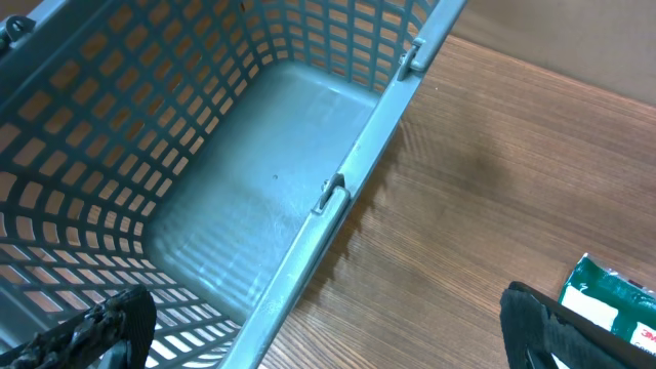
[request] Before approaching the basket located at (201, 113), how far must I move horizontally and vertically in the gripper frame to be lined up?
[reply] Go 17.4 centimetres to the left and 3.8 centimetres down.
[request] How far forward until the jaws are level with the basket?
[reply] It's 37.6 centimetres.
